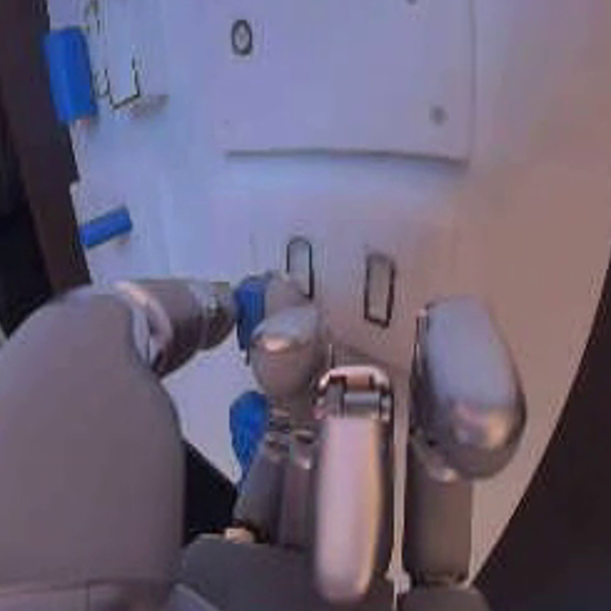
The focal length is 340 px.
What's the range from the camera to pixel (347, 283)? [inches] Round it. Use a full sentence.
Along the camera's viewing axis, pixel (347, 283) is 5 in out.

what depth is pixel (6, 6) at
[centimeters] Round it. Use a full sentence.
Along the camera's viewing axis, pixel (6, 6) is 27 cm out.

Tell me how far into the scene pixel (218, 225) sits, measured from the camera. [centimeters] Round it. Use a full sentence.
Relative to the camera, pixel (218, 225) sits at a depth of 17 cm.

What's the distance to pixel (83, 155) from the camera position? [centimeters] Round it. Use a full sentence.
The depth of pixel (83, 155) is 24 cm.

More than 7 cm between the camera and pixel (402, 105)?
yep

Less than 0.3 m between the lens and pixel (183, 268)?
yep

